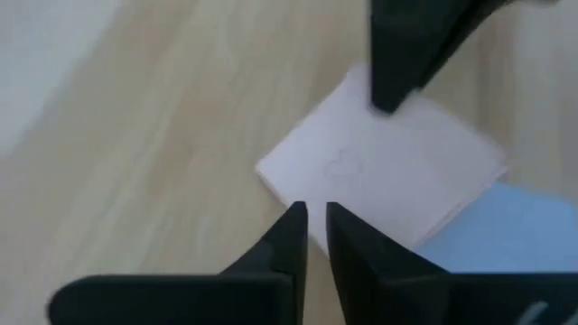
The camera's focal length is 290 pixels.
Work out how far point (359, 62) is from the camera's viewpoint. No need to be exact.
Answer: 7 inches.
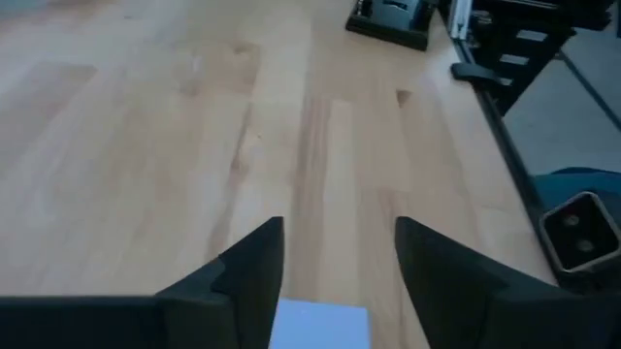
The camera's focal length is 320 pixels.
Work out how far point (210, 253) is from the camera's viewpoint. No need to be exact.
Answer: 7 inches.
